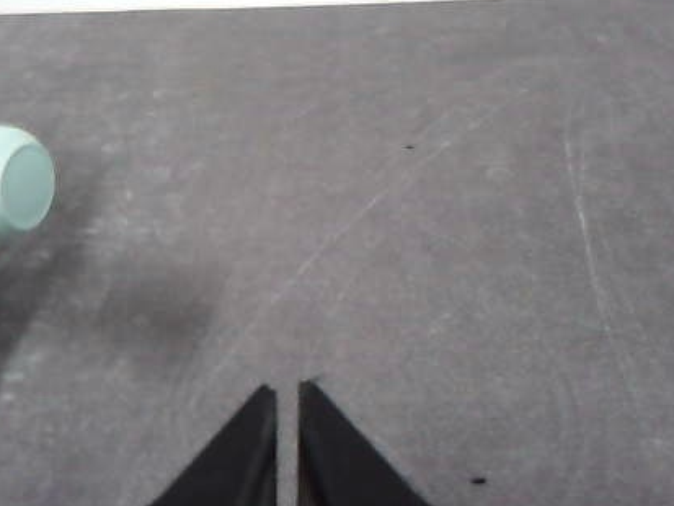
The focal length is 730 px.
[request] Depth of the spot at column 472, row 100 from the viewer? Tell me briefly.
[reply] Maybe 502 mm.
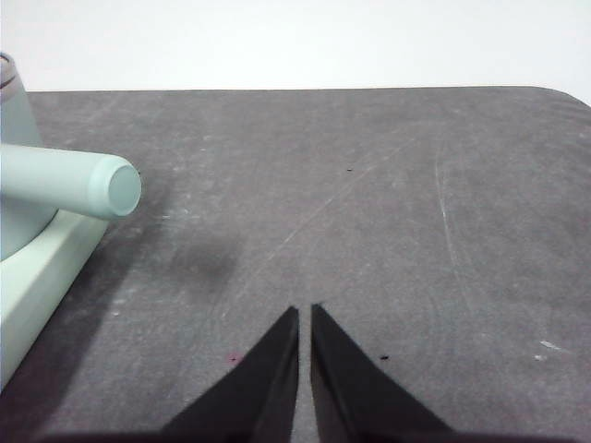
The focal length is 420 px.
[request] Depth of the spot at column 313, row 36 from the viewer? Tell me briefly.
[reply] Maybe 634 mm.
